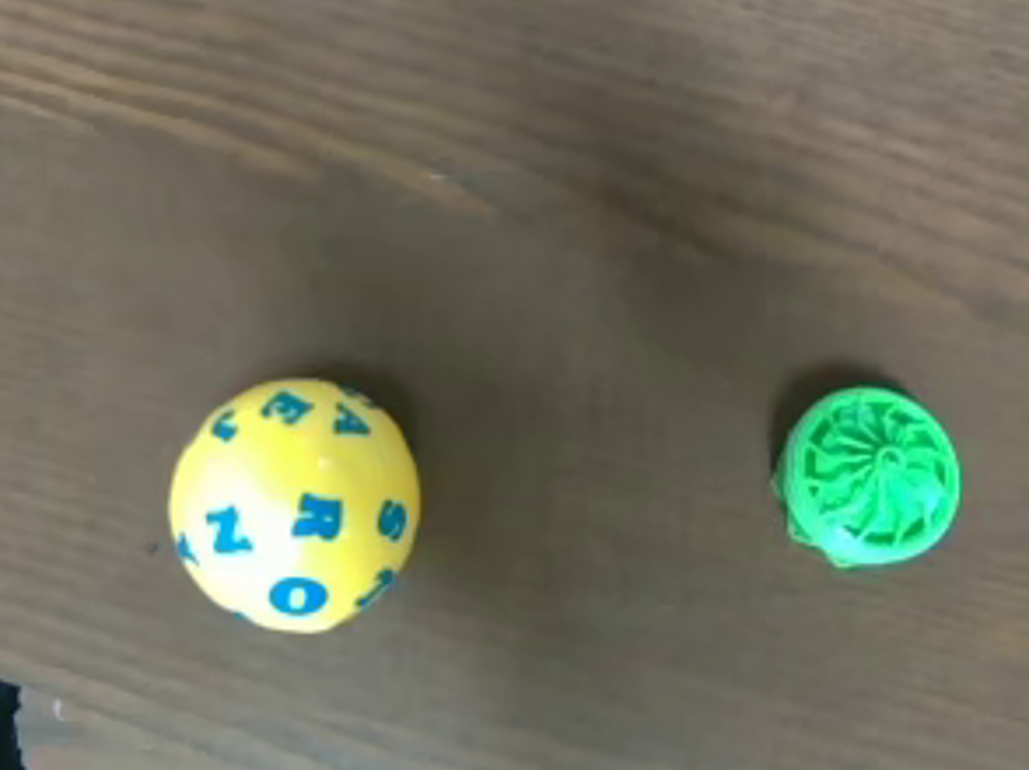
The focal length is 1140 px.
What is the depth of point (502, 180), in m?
0.382
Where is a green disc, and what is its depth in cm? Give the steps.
Pixel: (866, 474)
Opposite edges: (778, 477), (960, 477)
Apparent size = 960 − 778 = 182 px
Physical size ≈ 5.3 cm
Depth = focal length × physical size ÷ apparent size = 1140 × 5.3 ÷ 182 = 33.2 cm
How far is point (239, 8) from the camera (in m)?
0.397
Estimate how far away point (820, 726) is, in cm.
33.1
